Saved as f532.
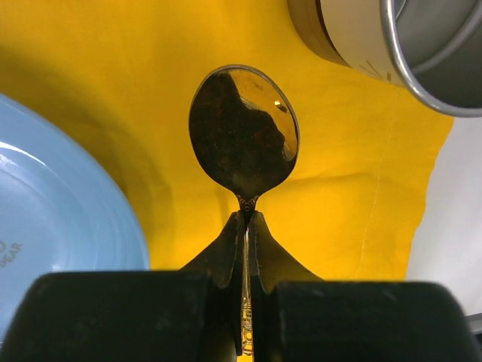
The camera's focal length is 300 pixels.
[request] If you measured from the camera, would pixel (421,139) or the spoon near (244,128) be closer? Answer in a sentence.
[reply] The spoon near (244,128) sits closer.
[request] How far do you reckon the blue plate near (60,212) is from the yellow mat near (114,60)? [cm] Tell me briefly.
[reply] roughly 8.3 cm
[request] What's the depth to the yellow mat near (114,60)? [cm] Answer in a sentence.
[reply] The yellow mat near (114,60) sits about 12.6 cm away.
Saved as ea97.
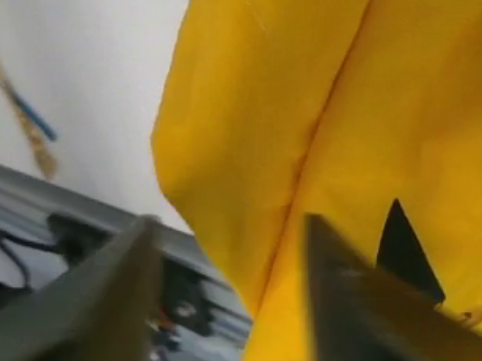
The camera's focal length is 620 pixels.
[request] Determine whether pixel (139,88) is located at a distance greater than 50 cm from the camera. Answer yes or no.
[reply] no
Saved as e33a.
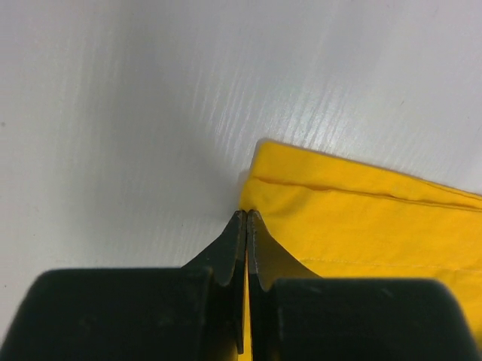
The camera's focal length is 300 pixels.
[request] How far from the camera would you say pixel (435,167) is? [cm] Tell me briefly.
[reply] Roughly 15.9 cm from the viewpoint.
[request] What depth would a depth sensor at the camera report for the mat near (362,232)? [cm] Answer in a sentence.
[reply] I'd estimate 16.9 cm.
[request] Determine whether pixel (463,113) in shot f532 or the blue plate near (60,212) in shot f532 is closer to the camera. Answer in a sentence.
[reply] I'd say pixel (463,113) in shot f532.
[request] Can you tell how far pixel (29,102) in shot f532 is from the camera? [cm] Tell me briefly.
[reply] 12.6 cm or so.
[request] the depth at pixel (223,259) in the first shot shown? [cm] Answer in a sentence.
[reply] The depth is 8.6 cm.
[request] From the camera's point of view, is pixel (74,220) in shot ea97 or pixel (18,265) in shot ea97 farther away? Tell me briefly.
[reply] Pixel (18,265) in shot ea97, by depth.
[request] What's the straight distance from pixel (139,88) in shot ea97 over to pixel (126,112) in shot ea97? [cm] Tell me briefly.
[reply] Roughly 3.2 cm in a straight line.
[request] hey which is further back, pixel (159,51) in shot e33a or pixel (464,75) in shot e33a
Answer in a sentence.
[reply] Pixel (464,75) in shot e33a is more distant.
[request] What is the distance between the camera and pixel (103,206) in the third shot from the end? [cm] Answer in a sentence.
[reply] The depth is 15.2 cm.
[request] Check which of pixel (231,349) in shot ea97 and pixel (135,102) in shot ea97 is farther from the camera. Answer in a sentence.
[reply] Pixel (231,349) in shot ea97, it's more distant.
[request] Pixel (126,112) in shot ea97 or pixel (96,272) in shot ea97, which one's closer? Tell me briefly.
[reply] Looks like pixel (96,272) in shot ea97.
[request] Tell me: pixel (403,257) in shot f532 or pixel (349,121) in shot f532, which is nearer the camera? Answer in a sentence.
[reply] Pretty sure it's pixel (349,121) in shot f532.
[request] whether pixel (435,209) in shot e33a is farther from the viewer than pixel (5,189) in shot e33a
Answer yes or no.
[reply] yes
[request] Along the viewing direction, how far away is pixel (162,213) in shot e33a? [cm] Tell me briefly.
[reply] Maybe 14.6 cm.
